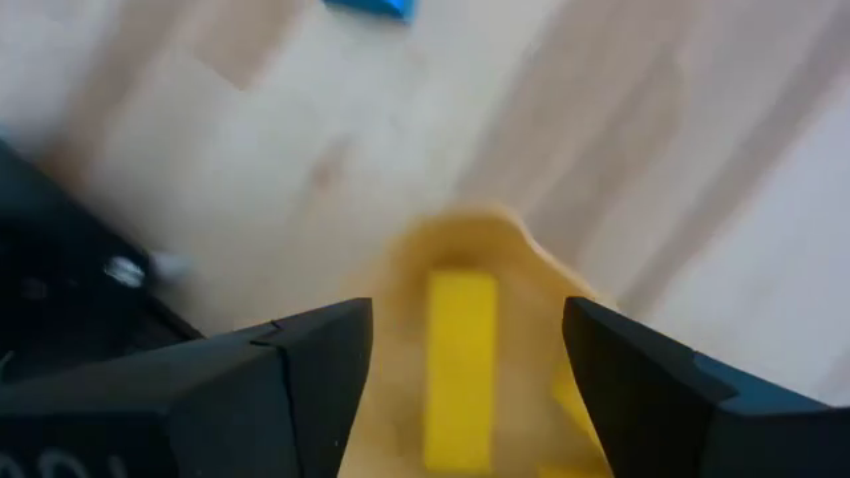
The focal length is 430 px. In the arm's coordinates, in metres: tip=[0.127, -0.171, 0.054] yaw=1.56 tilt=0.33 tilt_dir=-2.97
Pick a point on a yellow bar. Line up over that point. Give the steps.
Yellow bar: pixel (462, 365)
Spot straight below the gripper: (465, 290)
Error right in the image ≈ -0.001 m
Error up in the image ≈ -0.028 m
Image right, in the arm's axes = (cos(yaw), sin(yaw)) = (cos(1.56), sin(1.56)) = (0.011, 1.000)
Image up, in the arm's axes = (-sin(yaw), cos(yaw)) = (-1.000, 0.011)
Move = error right × image right + error up × image up = -0.001 × (0.011, 1.000) + (-0.028) × (-1.000, 0.011) = (0.028, -0.001) m
Target = tip + move = (0.127, -0.171) + (0.028, -0.001) = (0.155, -0.172) m
Length of the move = √(0.028² + (-0.001)²) = 0.028 m
Lined up already (within 0.02 m)? 0.028 ≥ 0.02, so no
